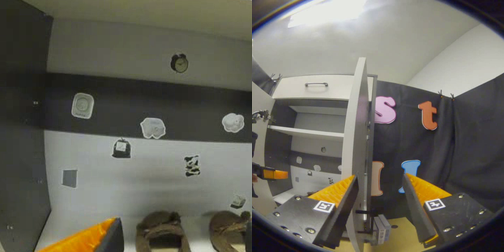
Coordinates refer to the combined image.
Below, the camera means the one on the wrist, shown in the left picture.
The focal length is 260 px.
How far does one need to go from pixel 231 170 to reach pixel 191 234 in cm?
17.9

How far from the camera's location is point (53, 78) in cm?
46.7

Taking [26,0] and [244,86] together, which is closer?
[26,0]

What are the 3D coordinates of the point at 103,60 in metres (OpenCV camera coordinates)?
(-0.045, -0.133, 0.459)

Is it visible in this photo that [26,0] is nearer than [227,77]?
Yes

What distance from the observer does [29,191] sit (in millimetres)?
403

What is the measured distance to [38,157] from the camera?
0.46m

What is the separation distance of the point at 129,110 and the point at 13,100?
224mm

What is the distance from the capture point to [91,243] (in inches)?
4.91

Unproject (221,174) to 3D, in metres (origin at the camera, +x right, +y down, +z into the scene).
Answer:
(0.200, 0.122, 0.519)

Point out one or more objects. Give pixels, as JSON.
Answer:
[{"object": "shoe cabinet", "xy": [188, 26]}]

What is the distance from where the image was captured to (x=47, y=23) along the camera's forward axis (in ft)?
1.35

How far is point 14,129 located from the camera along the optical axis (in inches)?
13.34

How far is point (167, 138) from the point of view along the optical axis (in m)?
0.50

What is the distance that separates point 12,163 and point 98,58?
254 mm

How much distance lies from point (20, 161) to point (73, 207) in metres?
0.22

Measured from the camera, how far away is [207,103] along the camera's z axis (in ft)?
1.57
